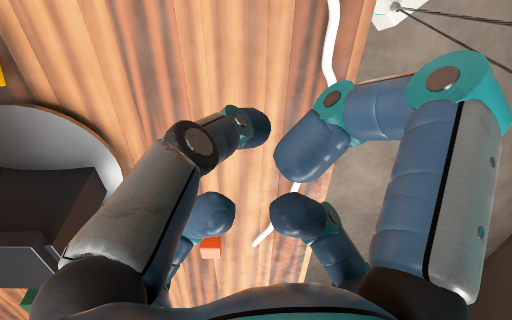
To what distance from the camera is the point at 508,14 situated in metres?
1.122

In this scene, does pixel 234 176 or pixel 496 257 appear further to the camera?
pixel 496 257

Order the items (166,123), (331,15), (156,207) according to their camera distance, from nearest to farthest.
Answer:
(156,207) → (331,15) → (166,123)

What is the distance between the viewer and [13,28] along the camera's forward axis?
1.349ft

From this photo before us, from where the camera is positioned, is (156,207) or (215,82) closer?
(156,207)

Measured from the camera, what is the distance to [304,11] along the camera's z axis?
0.395m

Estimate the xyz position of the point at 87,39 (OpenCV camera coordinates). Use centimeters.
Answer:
(-22.9, -16.4, 41.9)

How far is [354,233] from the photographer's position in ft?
6.803

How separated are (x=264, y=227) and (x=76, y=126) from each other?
17.26 inches

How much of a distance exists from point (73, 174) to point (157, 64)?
245 mm

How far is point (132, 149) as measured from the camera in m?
0.557

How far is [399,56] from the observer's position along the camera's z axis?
1230 mm

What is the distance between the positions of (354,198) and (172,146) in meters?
1.869

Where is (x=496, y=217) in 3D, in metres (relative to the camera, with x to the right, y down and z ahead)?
(1.526, 0.365, 1.955)

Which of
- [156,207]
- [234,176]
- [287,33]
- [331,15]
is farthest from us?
[234,176]

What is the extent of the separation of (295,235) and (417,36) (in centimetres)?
132.4

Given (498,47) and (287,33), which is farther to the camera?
(498,47)

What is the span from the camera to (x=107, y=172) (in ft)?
1.802

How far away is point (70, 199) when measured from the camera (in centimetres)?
48.1

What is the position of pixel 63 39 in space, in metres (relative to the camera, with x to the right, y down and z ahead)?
(-0.262, -0.164, 0.419)

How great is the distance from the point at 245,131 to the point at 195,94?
1.308 feet

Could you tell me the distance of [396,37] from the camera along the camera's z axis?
1178 mm

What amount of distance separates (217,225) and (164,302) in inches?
1.22
